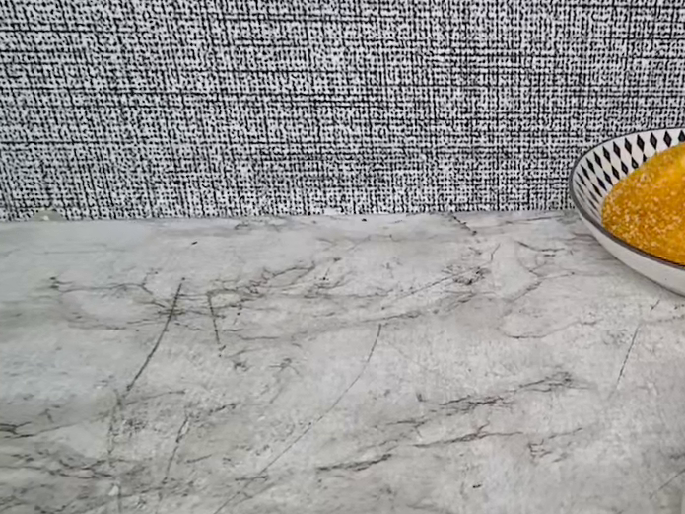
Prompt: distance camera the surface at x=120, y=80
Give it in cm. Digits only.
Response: 48.3

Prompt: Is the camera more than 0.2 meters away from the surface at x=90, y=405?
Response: yep

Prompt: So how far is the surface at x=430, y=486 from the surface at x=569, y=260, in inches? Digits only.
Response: 8.1

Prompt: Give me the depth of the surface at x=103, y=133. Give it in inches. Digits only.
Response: 19.6

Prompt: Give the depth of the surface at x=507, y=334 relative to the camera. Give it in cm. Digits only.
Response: 35.1

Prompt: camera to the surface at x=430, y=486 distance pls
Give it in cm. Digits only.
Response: 26.8

